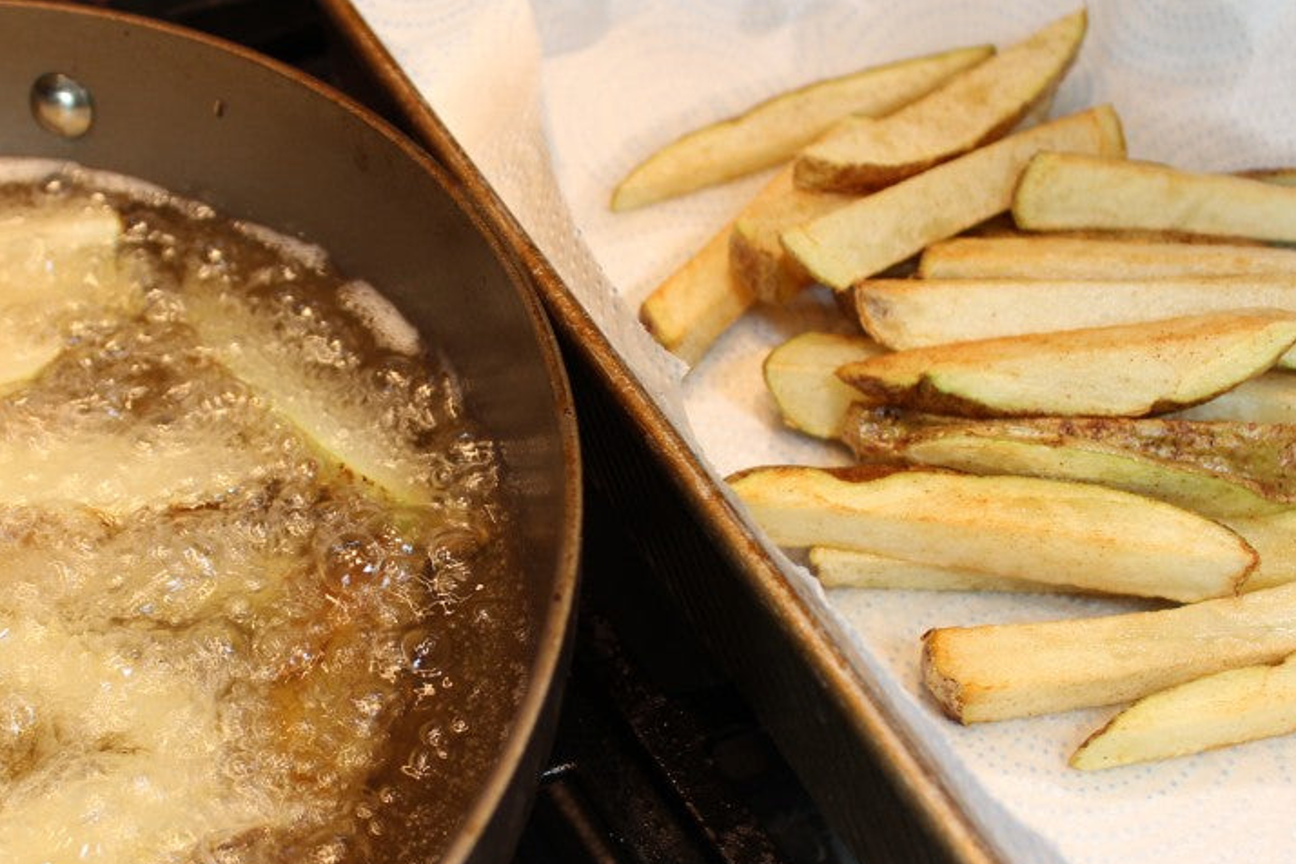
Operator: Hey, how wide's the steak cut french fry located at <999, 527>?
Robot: about 17 mm
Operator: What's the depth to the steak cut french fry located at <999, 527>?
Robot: about 377 mm
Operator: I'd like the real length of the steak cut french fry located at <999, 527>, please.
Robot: about 95 mm
